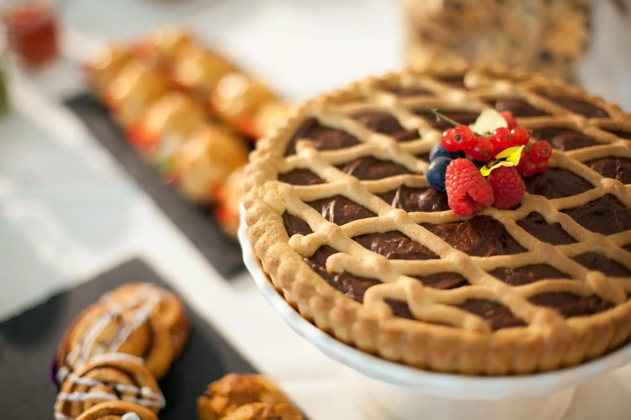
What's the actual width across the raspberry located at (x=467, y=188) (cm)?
2.2 centimeters.
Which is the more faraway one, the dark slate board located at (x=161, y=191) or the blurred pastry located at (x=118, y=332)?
The dark slate board.
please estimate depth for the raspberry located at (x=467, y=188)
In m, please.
0.455 meters.
